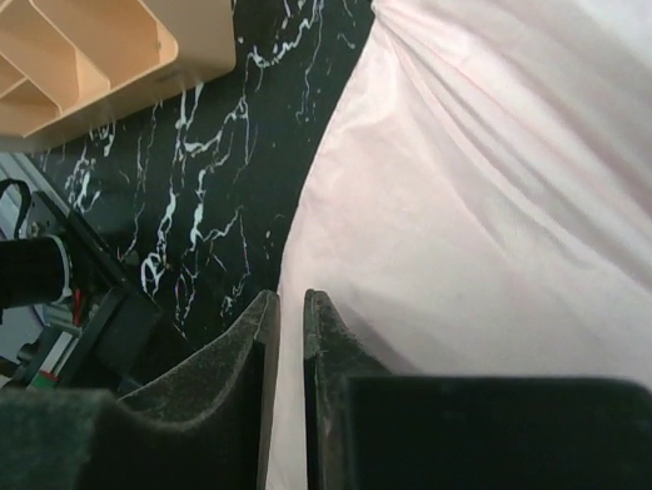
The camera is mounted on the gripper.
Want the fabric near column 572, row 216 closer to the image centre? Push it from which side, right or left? Right
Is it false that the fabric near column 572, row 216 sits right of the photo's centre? No
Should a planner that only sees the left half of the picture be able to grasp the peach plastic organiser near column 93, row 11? Yes
